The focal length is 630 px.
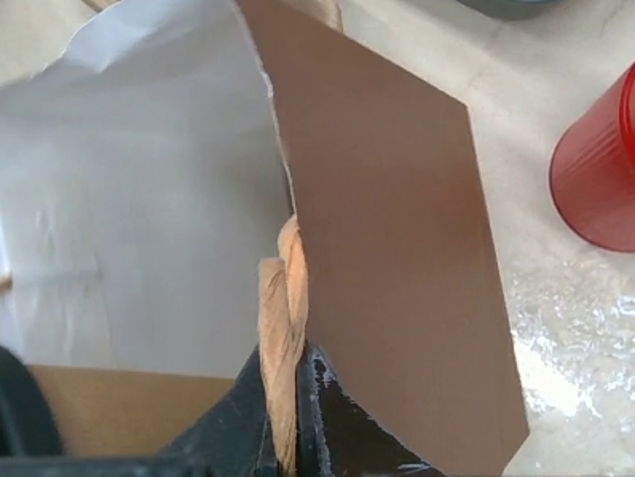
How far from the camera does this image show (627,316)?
1.430 ft

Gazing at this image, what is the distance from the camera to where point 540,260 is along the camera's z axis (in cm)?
44.7

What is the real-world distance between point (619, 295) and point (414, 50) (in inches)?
9.09

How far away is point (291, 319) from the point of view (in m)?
0.090

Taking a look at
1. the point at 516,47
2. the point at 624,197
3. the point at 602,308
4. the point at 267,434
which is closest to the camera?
the point at 267,434

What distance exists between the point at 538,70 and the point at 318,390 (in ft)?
1.385

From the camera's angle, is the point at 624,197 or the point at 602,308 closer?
the point at 624,197

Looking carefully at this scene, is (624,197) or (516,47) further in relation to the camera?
(516,47)

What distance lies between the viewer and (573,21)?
47.2 centimetres

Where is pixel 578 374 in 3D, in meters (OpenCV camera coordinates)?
(0.180, 0.094, 0.433)

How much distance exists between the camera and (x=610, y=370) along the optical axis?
43.1cm

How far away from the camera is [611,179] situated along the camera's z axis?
1.156ft

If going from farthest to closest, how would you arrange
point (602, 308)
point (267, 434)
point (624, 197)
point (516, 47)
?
1. point (516, 47)
2. point (602, 308)
3. point (624, 197)
4. point (267, 434)

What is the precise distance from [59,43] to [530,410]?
458 mm

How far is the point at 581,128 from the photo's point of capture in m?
0.400

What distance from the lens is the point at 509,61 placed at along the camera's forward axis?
1.549 feet

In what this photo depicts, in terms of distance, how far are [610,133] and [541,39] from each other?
0.529 ft

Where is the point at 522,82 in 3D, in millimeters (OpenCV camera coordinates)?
(149, -113, 469)

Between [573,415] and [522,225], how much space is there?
136 mm

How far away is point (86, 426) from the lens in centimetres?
12.5

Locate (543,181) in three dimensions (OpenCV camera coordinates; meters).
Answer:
(0.161, -0.040, 0.456)

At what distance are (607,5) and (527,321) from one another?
0.238 m

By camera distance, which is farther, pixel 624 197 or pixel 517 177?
pixel 517 177
